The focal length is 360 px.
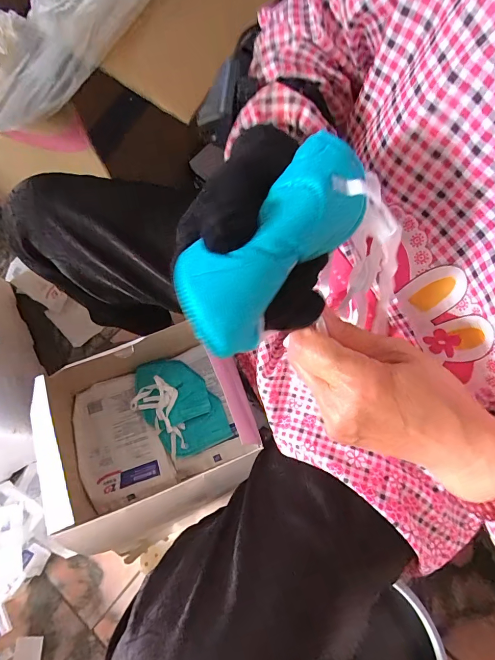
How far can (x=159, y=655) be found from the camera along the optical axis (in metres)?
0.26

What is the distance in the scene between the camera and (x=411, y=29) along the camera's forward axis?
0.721ft

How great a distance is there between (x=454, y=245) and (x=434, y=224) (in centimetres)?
2.0

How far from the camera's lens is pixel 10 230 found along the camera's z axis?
400 millimetres

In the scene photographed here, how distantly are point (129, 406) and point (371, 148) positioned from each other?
1.582 ft

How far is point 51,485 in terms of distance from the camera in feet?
1.36

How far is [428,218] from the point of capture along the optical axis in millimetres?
247

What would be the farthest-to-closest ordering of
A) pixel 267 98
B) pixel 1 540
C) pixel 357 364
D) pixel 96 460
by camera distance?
pixel 1 540 → pixel 96 460 → pixel 267 98 → pixel 357 364

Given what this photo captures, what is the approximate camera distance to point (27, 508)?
27.05 inches

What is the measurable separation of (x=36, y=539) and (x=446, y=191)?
0.85 metres

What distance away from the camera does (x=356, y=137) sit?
0.28m

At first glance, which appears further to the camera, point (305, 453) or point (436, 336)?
point (305, 453)

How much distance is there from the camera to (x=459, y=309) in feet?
0.83

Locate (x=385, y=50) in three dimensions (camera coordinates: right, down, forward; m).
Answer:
(0.090, -0.183, 0.236)

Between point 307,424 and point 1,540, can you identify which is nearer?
point 307,424

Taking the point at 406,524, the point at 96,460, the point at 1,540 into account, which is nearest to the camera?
the point at 406,524

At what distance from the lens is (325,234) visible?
0.595 ft

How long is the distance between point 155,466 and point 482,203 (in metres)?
0.51

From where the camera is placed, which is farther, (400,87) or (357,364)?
(400,87)

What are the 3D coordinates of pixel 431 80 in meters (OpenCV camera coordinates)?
(0.103, -0.139, 0.201)

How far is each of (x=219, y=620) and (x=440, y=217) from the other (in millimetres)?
330

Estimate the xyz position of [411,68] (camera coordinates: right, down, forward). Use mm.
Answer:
(103, -165, 227)

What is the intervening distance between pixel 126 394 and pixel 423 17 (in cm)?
54.9
